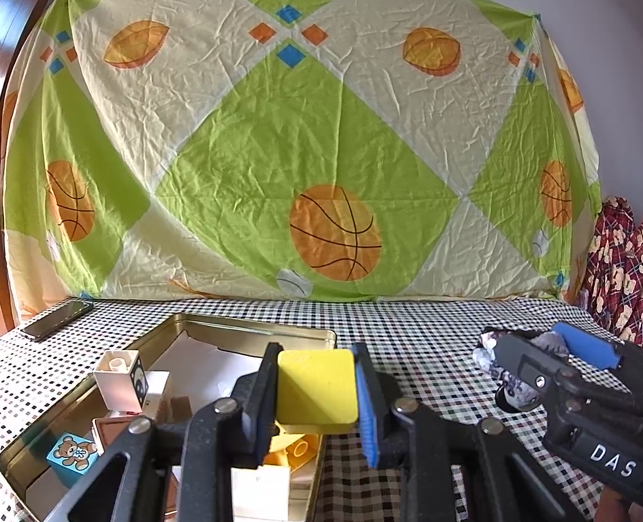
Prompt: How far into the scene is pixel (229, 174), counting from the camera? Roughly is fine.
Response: 42 centimeters

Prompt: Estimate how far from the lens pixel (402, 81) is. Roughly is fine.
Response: 42 centimeters

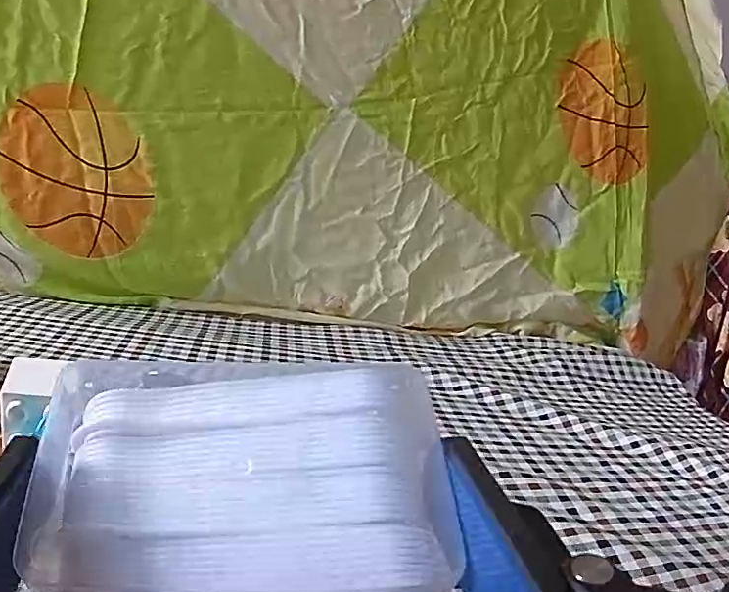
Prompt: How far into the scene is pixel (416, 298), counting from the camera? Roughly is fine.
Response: 59 centimeters

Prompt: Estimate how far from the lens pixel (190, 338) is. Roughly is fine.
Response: 48 centimeters

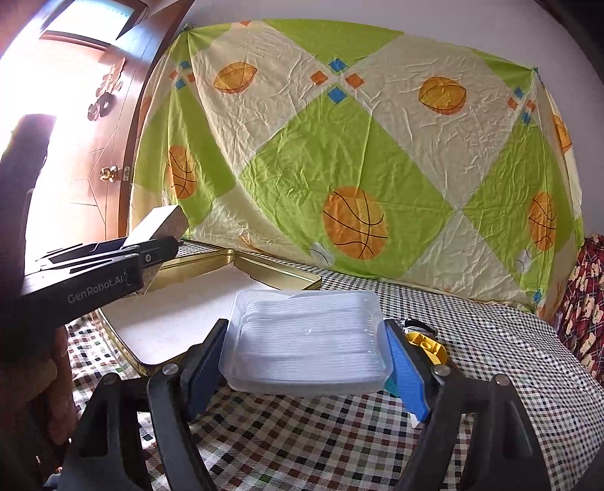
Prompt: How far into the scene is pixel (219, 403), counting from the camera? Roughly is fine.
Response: 15 centimeters

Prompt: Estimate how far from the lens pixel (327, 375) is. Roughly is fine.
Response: 9 centimeters

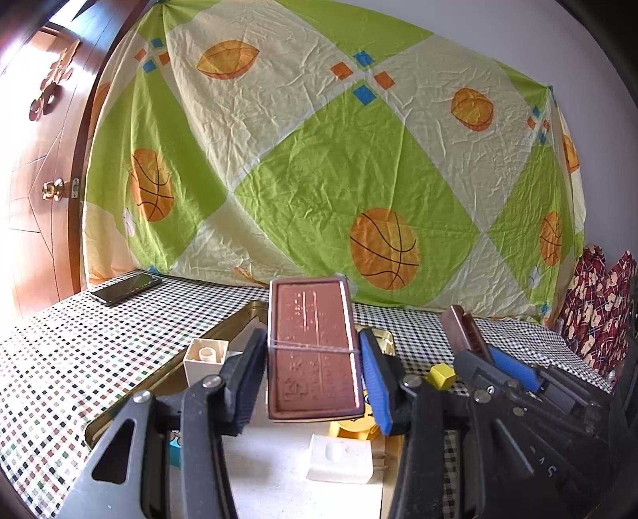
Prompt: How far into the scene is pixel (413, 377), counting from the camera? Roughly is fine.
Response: 8 centimeters

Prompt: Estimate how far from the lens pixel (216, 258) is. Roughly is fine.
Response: 48 centimeters

